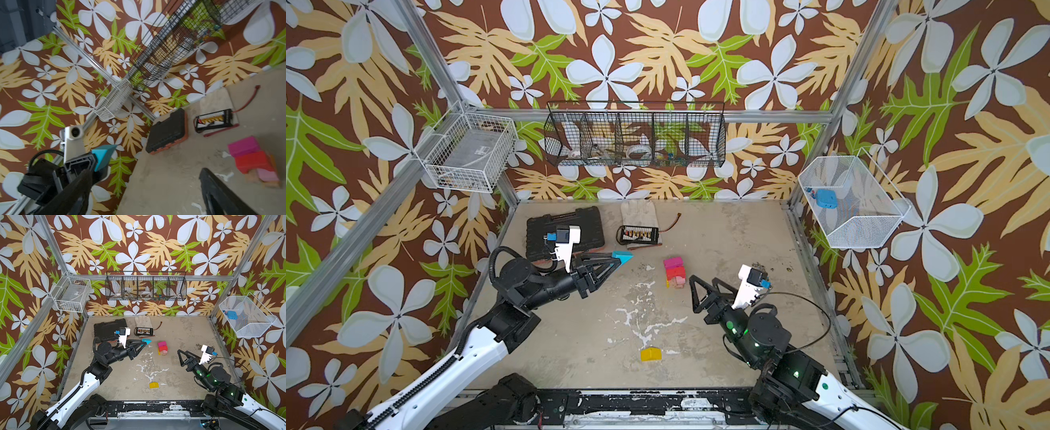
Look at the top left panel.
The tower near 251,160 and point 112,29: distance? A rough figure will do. ~757 mm
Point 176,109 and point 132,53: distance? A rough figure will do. ~471 mm
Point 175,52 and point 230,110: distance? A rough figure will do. ~321 mm
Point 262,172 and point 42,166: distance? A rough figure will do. ~500 mm
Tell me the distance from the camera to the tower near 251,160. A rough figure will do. ~268 mm
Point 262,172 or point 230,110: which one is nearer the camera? point 262,172
